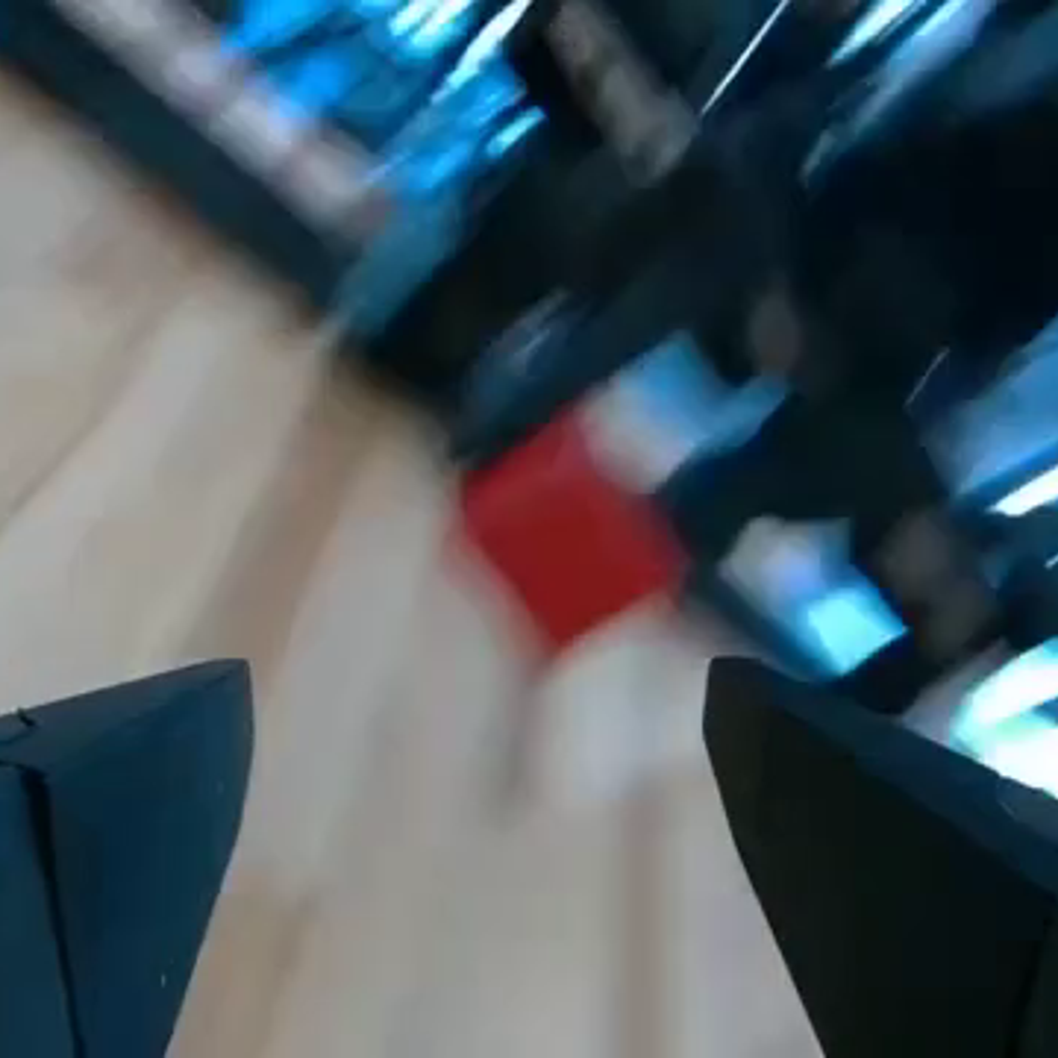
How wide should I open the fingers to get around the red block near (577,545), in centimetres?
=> ~2.8 centimetres
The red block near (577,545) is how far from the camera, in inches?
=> ~6.7 inches
